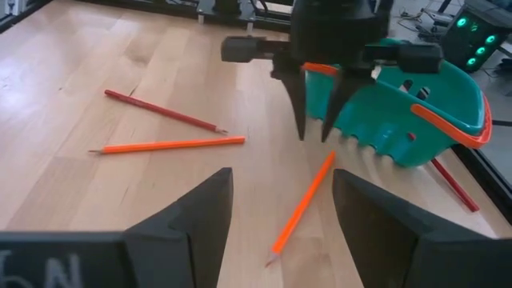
| alignment offset from the tool axis to the orange pencil at pixel 292,223 (cm; use signs: + is right and up) | 2.5, -11.2 |
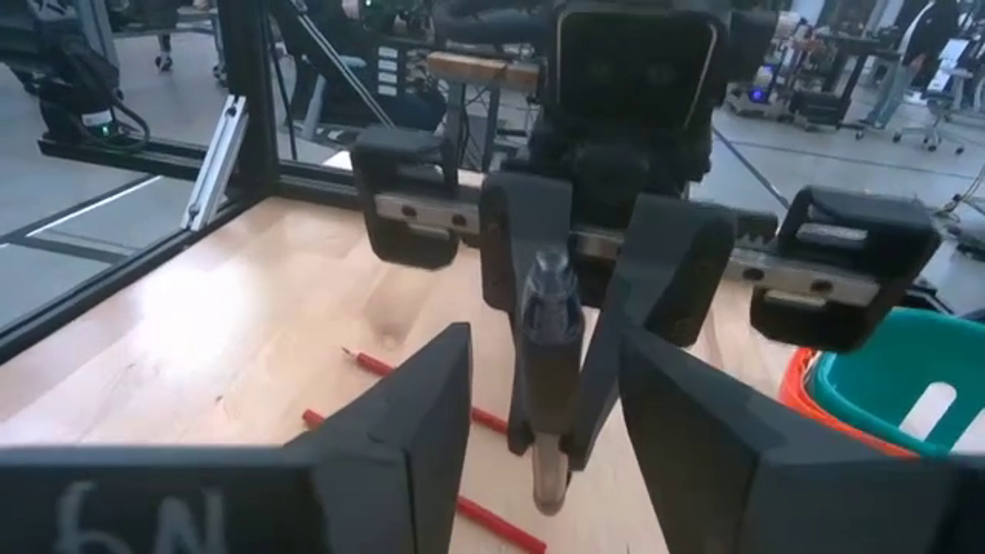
| alignment offset from the tool axis to the teal basket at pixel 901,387 (cm; use signs: + is right and up) | 24.6, -12.1 |
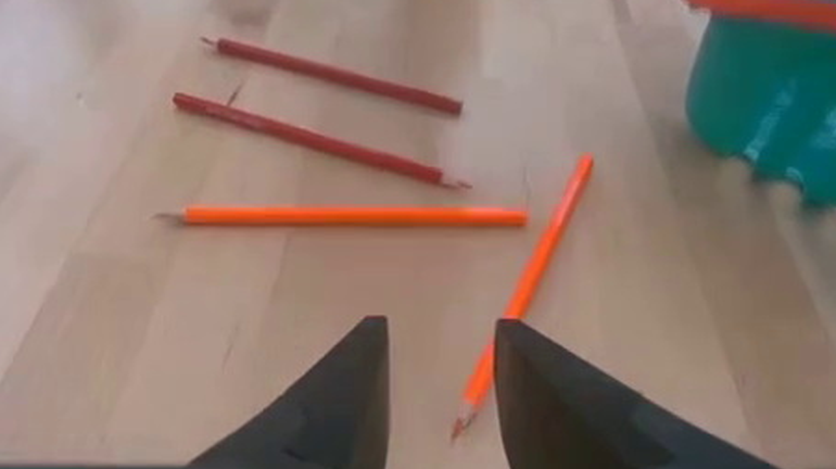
| alignment offset from the tool axis to the teal basket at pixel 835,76 (cm; positive means right and up) | 17.8, 3.9 |
